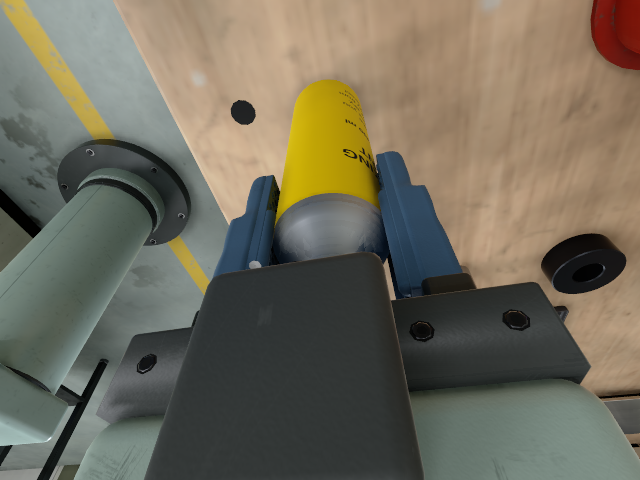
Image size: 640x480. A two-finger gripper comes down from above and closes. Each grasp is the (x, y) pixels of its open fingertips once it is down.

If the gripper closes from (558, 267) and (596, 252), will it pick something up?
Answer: No

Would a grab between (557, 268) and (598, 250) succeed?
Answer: No

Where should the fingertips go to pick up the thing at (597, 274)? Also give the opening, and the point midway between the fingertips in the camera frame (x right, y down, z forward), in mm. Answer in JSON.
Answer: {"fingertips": [[535, 280], [625, 236]], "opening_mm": 88, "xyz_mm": [266, 21, 346]}

